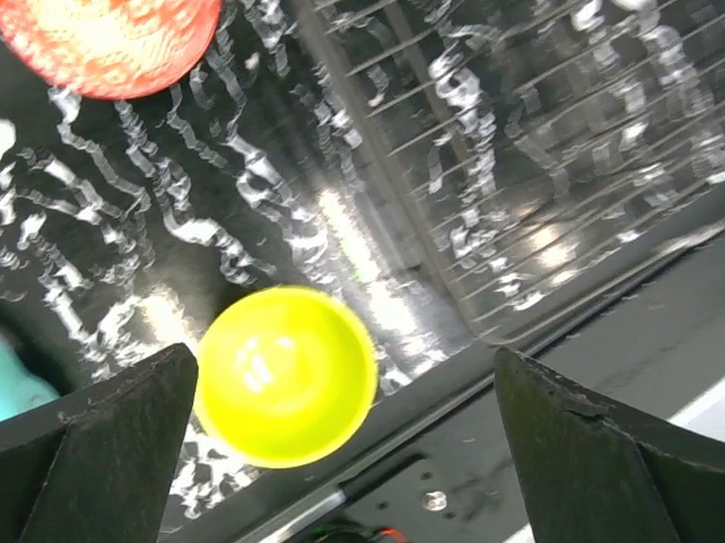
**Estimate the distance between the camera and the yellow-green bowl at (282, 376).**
about 34.4 centimeters

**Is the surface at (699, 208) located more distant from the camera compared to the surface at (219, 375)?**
yes

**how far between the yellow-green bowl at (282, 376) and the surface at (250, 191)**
about 13.0 centimeters

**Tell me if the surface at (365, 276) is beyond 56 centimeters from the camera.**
no

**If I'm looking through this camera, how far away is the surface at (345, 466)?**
about 38.7 centimeters

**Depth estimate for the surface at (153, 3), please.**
about 33.1 centimeters

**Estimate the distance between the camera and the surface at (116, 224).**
about 33.7 centimeters

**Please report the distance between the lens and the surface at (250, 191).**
about 35.7 centimeters

